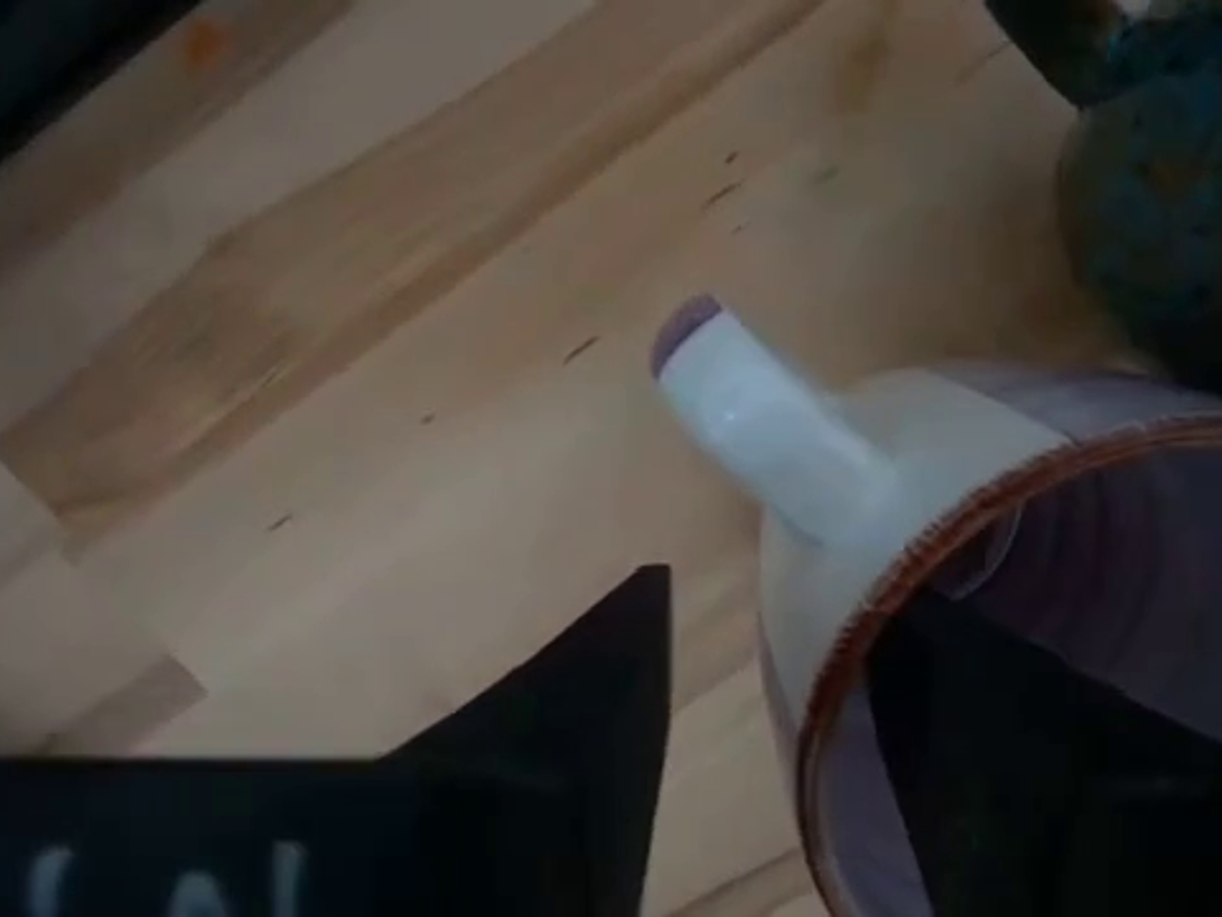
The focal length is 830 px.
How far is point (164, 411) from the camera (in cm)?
16.9
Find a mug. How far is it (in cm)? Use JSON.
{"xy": [1172, 531], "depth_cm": 13.4}
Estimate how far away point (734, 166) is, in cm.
16.7
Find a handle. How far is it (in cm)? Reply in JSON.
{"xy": [759, 419], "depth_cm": 10.0}
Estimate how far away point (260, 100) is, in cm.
15.4
